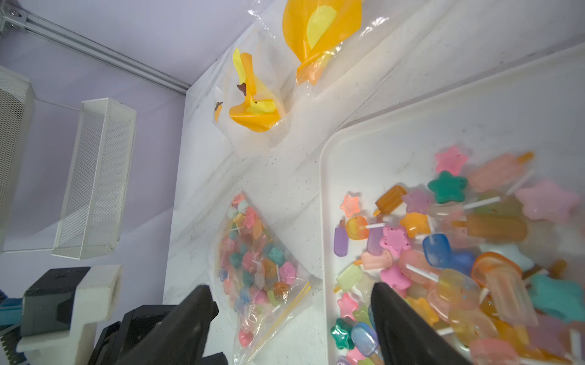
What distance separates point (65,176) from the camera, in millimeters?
491 millimeters

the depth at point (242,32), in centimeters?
49 centimeters

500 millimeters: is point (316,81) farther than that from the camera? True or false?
false

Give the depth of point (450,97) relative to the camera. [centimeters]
16 centimeters

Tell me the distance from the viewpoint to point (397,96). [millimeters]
200 millimeters

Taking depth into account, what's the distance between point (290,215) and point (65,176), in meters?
0.58 meters

